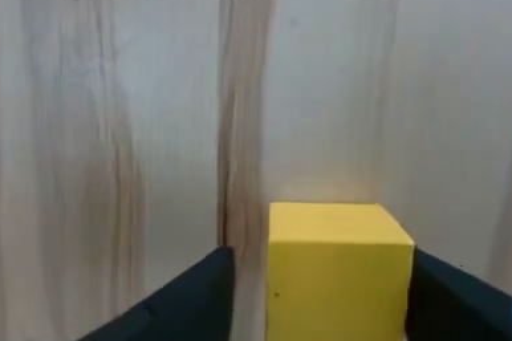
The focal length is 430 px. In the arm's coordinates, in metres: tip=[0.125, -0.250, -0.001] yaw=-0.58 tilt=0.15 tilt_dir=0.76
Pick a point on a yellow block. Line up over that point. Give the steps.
Yellow block: at (341, 247)
Where the gripper would land: (313, 266)
Error right in the picture ≈ 0.004 m
Error up in the picture ≈ 0.011 m
Picture right, in the arm's axes = (cos(yaw), sin(yaw)) = (cos(-0.58), sin(-0.58)) = (0.836, -0.548)
Picture up, in the arm's axes = (-sin(yaw), cos(yaw)) = (0.548, 0.836)
Move = error right × picture right + error up × picture up = 0.004 × (0.836, -0.548) + 0.011 × (0.548, 0.836) = (0.009, 0.007) m
Goal = tip + move = (0.125, -0.250) + (0.009, 0.007) = (0.134, -0.243) m
Distance to move = √(0.009² + 0.007²) = 0.011 m
Lined up already (within 0.02 m)? 0.011 < 0.02, so yes
